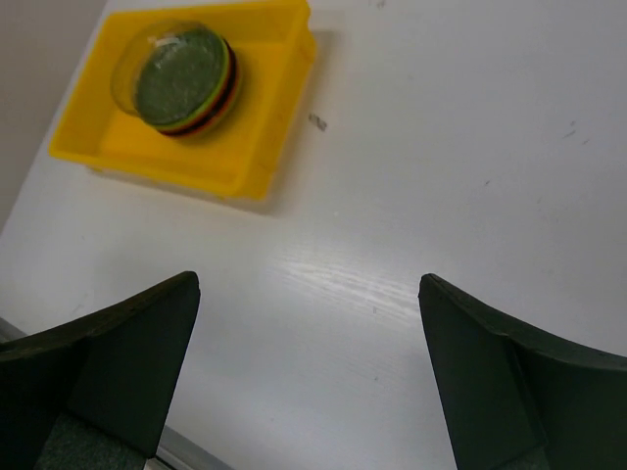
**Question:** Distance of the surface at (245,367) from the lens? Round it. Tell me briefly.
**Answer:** Maybe 41 cm.

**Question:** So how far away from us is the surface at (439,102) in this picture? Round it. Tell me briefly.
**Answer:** About 40 cm.

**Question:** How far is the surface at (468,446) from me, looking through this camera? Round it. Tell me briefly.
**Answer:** Maybe 10 cm.

